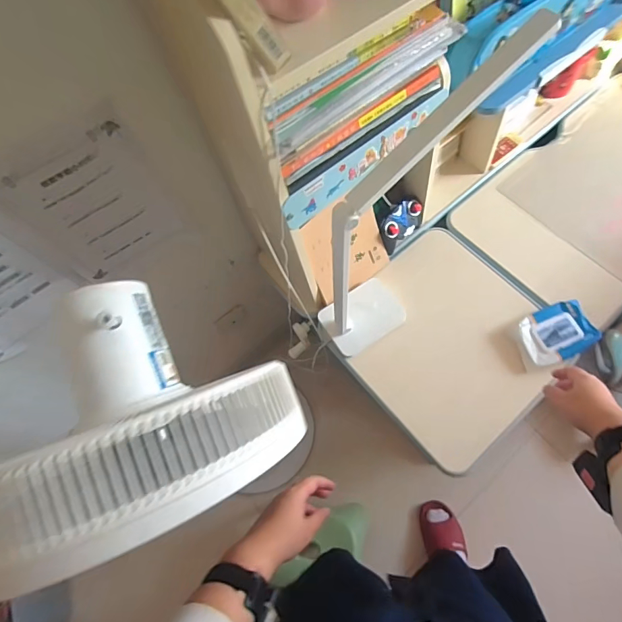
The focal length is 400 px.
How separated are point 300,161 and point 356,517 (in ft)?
3.080

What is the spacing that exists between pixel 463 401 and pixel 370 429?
551mm

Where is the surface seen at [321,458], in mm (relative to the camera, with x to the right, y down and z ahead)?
(44, 472, 1306)

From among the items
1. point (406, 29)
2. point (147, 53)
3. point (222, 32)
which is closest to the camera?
point (222, 32)

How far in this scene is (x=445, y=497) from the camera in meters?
1.190

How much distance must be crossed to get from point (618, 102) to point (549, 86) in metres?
0.243

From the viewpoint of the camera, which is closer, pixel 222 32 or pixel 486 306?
pixel 222 32

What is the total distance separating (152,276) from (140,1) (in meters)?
0.470

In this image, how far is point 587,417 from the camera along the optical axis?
1.518 feet

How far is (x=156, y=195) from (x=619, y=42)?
4.175 ft

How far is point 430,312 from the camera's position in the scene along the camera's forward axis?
82.1 centimetres

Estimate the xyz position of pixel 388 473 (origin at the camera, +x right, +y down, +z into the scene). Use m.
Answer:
(0.252, 0.508, 1.253)

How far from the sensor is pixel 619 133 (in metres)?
1.065

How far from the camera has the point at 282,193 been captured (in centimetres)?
56.1

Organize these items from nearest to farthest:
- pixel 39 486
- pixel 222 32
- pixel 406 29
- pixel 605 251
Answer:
pixel 39 486 → pixel 222 32 → pixel 406 29 → pixel 605 251

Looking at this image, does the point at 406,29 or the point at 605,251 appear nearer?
the point at 406,29

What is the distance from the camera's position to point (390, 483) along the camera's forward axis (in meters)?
1.245

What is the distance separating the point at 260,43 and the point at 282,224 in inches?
10.12

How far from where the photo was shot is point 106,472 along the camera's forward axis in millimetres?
337

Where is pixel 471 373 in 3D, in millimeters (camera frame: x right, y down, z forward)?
(325, 126, 776)

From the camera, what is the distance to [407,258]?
906mm

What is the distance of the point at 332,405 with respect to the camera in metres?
1.313

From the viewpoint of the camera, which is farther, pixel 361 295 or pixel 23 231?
pixel 361 295
